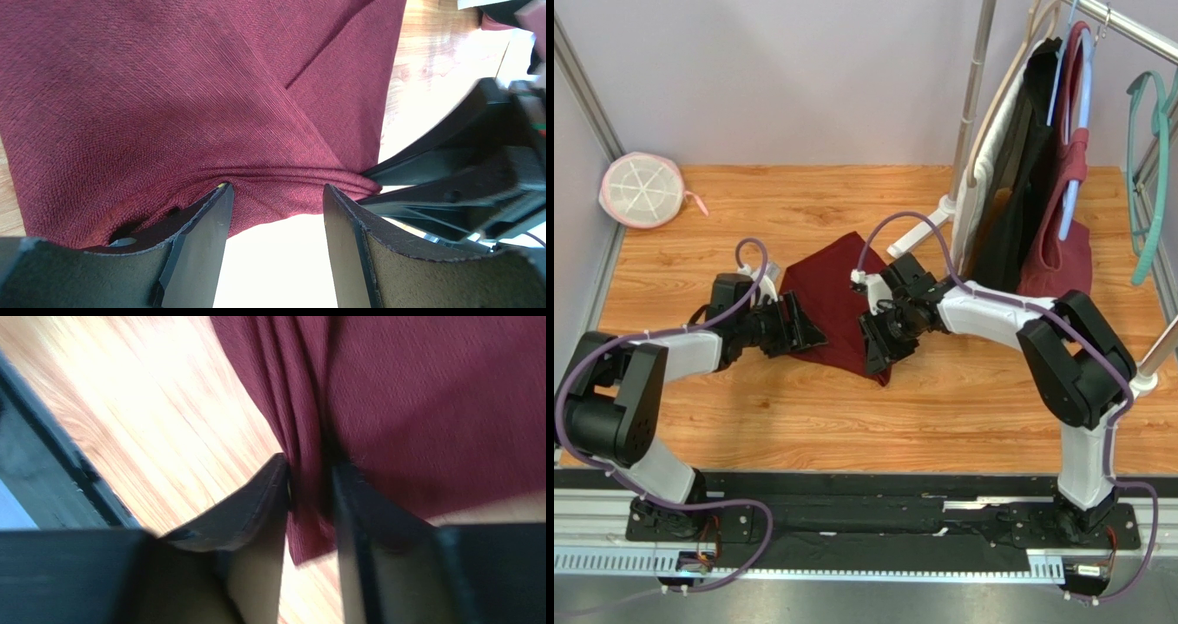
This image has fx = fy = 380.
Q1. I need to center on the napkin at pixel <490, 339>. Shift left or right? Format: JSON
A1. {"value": "right"}

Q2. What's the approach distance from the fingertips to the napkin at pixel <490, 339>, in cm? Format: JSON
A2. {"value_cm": 0.7}

